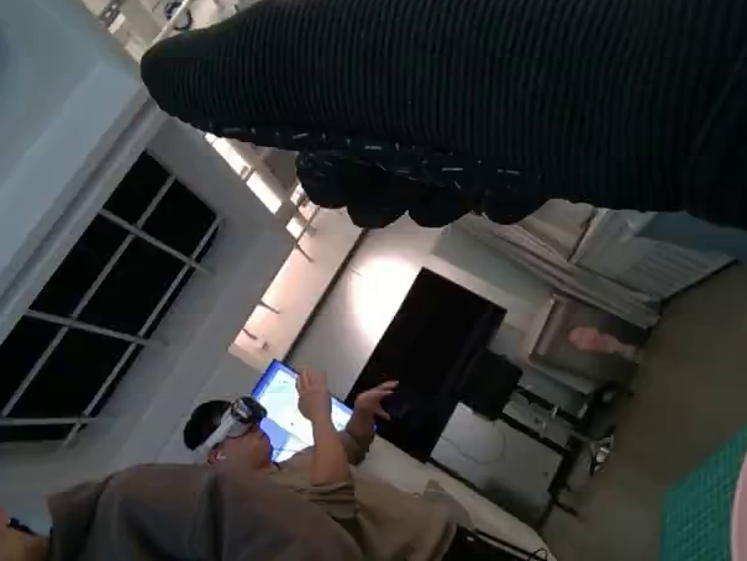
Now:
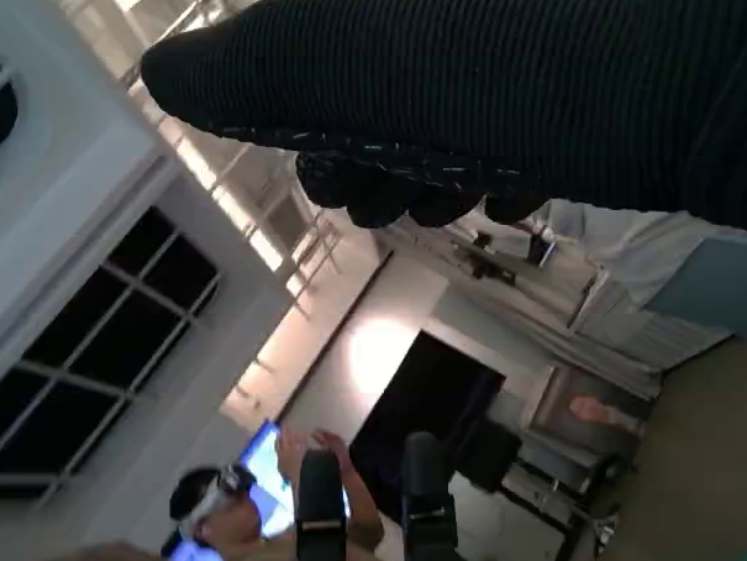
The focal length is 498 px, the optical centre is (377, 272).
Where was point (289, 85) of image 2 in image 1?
on the gripper
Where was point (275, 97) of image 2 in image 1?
on the gripper
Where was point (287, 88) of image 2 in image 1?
on the gripper
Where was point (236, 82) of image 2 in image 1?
on the gripper
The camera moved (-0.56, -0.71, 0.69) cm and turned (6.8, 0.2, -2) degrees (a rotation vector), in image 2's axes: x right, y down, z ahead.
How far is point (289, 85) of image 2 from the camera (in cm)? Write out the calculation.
Match in image 1: it moves with the camera, so can't triangulate
Depth by eye ≈ 7.5 cm
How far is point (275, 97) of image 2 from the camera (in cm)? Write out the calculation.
Match in image 1: it moves with the camera, so can't triangulate
Depth by eye ≈ 7.7 cm
